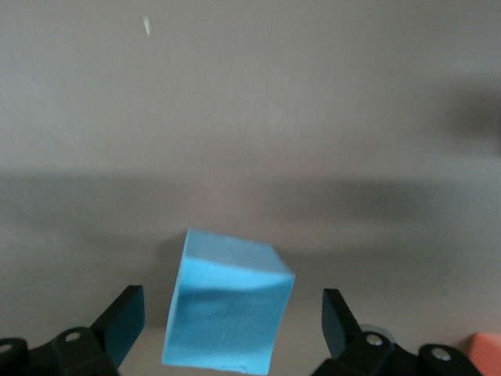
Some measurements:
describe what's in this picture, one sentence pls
A blue block sits on a plain grey surface between two black gripper fingers, with part of an orange object at the lower right edge.
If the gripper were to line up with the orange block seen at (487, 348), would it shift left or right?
Right.
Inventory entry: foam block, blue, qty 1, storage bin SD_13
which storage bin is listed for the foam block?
Bin SD_13
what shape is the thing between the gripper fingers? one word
Block
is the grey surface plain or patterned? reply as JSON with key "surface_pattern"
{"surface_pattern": "plain"}
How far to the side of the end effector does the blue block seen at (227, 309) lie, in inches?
Left: 0.1 inches.
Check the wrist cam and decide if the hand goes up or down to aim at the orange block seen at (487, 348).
Down.
